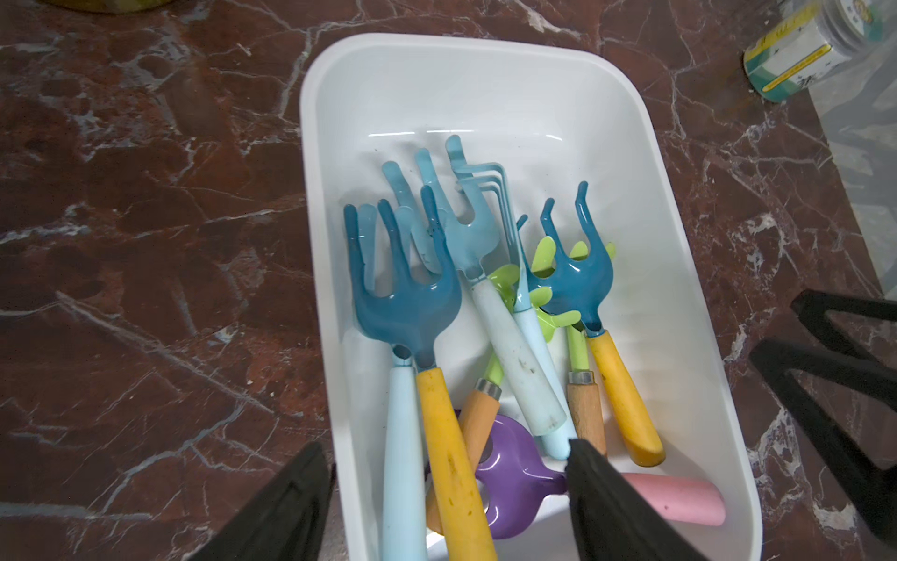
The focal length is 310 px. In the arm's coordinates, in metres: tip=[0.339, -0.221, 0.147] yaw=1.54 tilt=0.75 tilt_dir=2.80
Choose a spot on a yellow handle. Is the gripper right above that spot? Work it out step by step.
Yellow handle: pixel (637, 427)
Going straight down, the gripper lands at: (401, 408)
Error right in the picture: about 0.182 m
Error up in the picture: about -0.021 m
Picture right, in the arm's axes = (cos(yaw), sin(yaw)) = (cos(1.54), sin(1.54)) = (0.031, 1.000)
Picture up, in the arm's axes = (-sin(yaw), cos(yaw)) = (-1.000, 0.031)
Move = error right * picture right + error up * picture up = 0.182 * (0.031, 1.000) + (-0.021) * (-1.000, 0.031) = (0.027, 0.181) m
New position = tip + move = (0.339, -0.221) + (0.027, 0.181) = (0.366, -0.040) m
Length of the move = sqrt(0.027^2 + 0.181^2) = 0.183 m
Lined up (within 0.02 m)? 0.183 >= 0.02, so no
